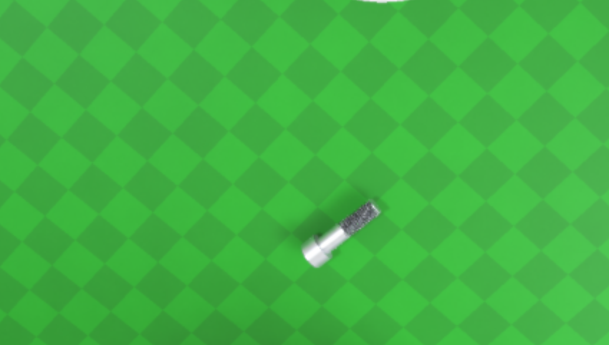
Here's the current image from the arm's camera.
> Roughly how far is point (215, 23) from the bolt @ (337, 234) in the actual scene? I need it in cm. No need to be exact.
Measured in 3D, the distance from point (215, 23) to the bolt @ (337, 234) is 10 centimeters.
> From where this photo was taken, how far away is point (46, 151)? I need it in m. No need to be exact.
From the lens, point (46, 151) is about 0.37 meters away.
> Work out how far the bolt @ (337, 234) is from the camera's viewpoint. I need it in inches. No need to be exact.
The distance from the camera to the bolt @ (337, 234) is 15 inches.
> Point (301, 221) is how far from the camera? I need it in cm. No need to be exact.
Looking through the camera, point (301, 221) is about 38 centimeters away.
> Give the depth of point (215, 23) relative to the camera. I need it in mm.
From where the picture was taken, point (215, 23) is about 350 millimeters away.
